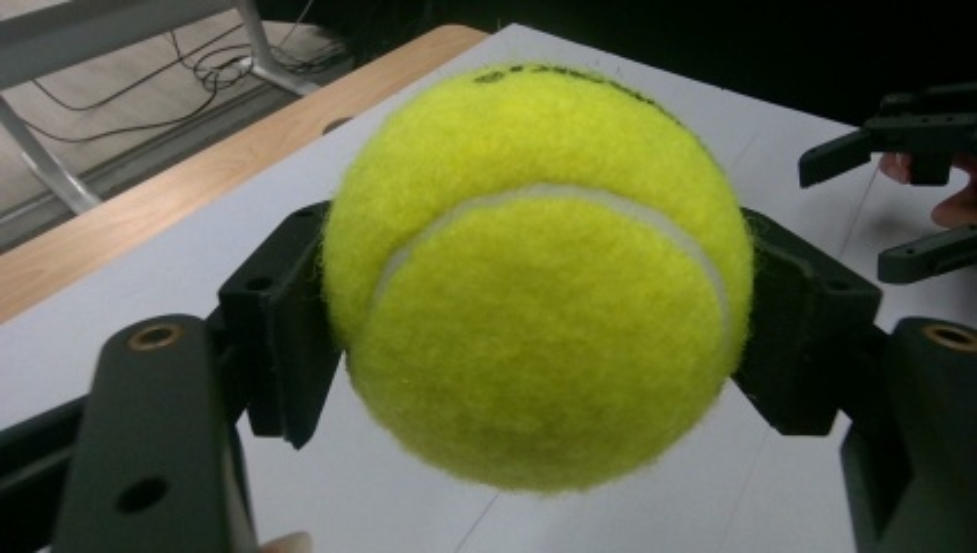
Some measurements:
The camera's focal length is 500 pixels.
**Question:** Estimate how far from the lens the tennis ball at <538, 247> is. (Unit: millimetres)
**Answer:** ~64 millimetres.

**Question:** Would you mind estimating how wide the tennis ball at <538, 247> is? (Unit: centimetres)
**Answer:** ~6.7 centimetres.

